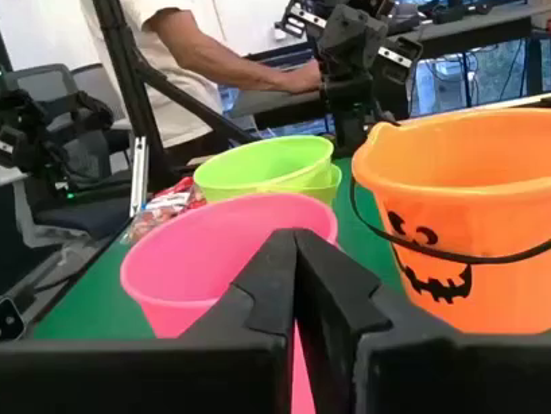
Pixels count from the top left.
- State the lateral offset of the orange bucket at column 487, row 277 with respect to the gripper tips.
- Right 13.0 cm
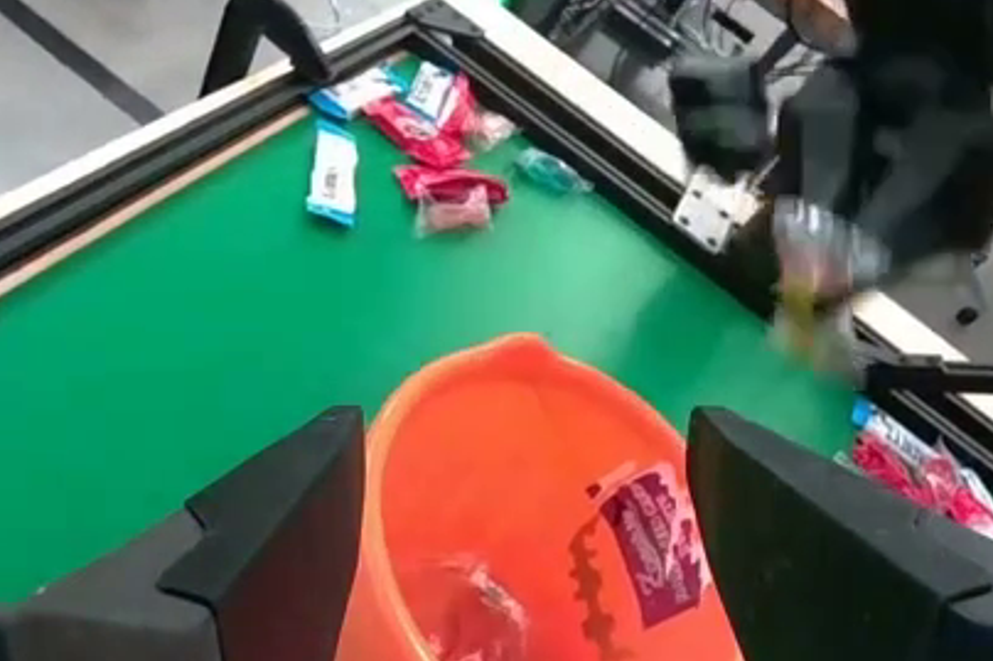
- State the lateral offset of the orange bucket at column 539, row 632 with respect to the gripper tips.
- Right 2.6 cm
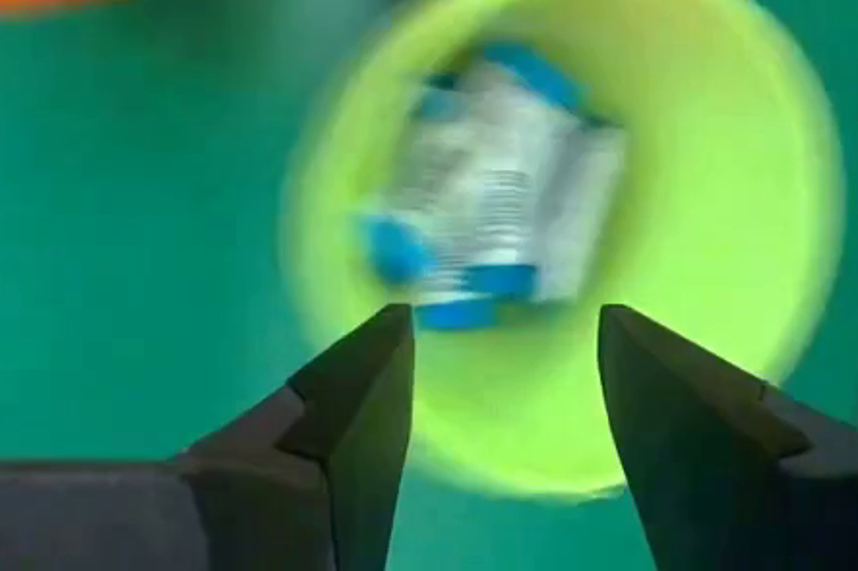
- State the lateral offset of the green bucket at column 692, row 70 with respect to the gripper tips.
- Right 6.0 cm
